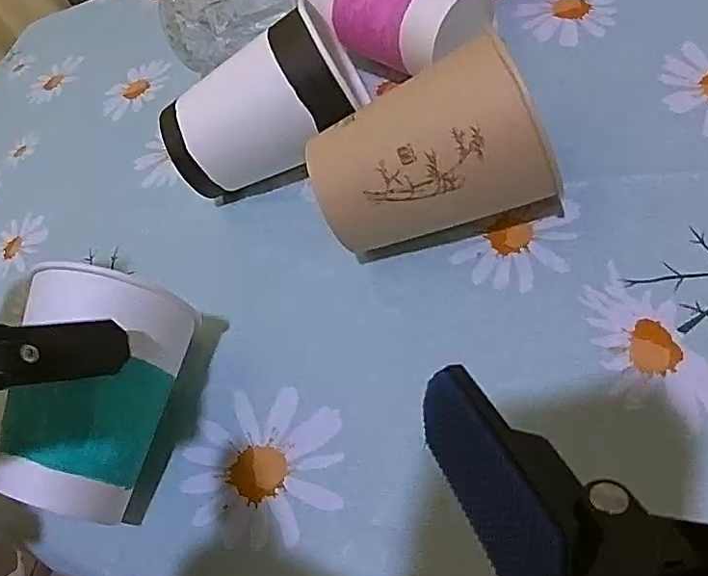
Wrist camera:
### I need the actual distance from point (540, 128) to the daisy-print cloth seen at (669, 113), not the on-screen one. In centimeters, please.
Around 9.9 centimeters, point to point.

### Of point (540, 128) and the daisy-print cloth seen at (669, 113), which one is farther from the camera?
Looks like the daisy-print cloth seen at (669, 113).

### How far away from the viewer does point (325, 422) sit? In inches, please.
It's 8.6 inches away.

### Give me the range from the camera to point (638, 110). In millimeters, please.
240 millimeters.

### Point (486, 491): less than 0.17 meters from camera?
yes

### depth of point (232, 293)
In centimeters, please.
About 26.5 centimeters.

